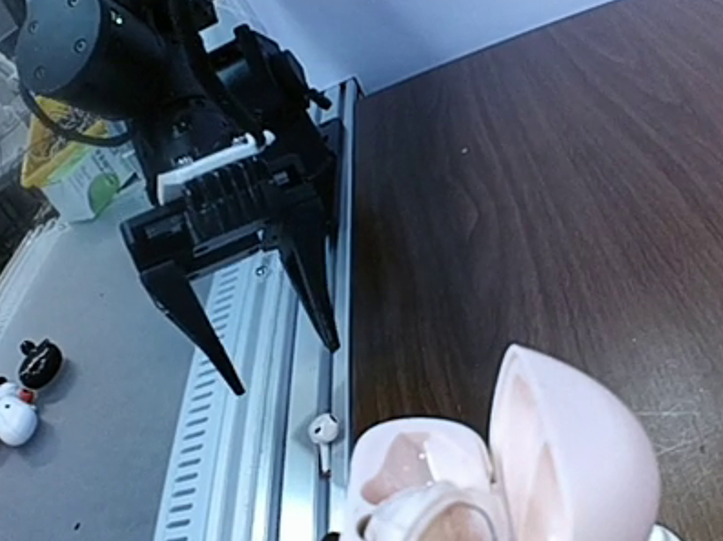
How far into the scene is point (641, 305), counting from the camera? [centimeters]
~30.5 cm
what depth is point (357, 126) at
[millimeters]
~624 mm
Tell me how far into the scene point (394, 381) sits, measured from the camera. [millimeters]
~349 mm
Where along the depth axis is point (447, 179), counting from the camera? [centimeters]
~47.7 cm
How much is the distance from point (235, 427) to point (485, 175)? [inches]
~10.1 in
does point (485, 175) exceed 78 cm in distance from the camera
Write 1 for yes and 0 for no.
0
